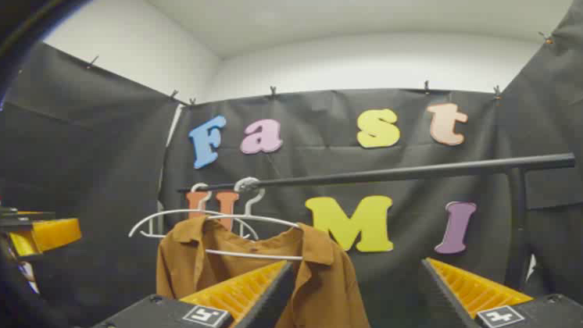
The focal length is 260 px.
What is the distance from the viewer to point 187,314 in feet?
0.26

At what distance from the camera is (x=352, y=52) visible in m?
2.19

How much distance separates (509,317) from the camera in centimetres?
4.9

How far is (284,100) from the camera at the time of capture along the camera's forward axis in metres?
1.83

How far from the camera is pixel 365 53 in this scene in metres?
2.14

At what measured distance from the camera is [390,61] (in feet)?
6.56
